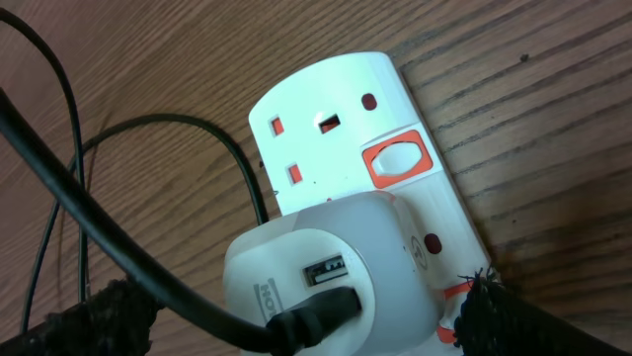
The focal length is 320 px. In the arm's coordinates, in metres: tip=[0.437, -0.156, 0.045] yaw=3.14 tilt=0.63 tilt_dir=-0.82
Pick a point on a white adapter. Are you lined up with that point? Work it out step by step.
White adapter: at (395, 248)
Spot straight below the gripper: (312, 294)
Gap right in the image ≈ 0.025 m
Gap up in the image ≈ 0.017 m
Image right, in the arm's axes = (cos(yaw), sin(yaw)) = (cos(3.14), sin(3.14)) = (-1.000, 0.002)
Image up, in the arm's axes = (-sin(yaw), cos(yaw)) = (-0.002, -1.000)
Move = gap right × image right + gap up × image up = 0.025 × (-1.000, 0.002) + 0.017 × (-0.002, -1.000) = (-0.025, -0.017) m
Target = tip + move = (0.437, -0.156) + (-0.025, -0.017) = (0.412, -0.173) m
Length of the move = √((-0.025)² + (-0.017)²) = 0.030 m
Lined up (within 0.02 m)? 0.030 ≥ 0.02, so no
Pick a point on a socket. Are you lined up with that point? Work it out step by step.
Socket: at (346, 119)
Spot straight below the gripper: (312, 294)
Gap right in the image ≈ 0.000 m
Gap up in the image ≈ 0.057 m
Image right, in the arm's axes = (cos(yaw), sin(yaw)) = (cos(3.14), sin(3.14)) = (-1.000, 0.002)
Image up, in the arm's axes = (-sin(yaw), cos(yaw)) = (-0.002, -1.000)
Move = gap right × image right + gap up × image up = 0.000 × (-1.000, 0.002) + 0.057 × (-0.002, -1.000) = (0.000, -0.057) m
Target = tip + move = (0.437, -0.156) + (0.000, -0.057) = (0.437, -0.213) m
Length of the move = √(0.000² + (-0.057)²) = 0.057 m
Lined up (within 0.02 m)? 0.057 ≥ 0.02, so no
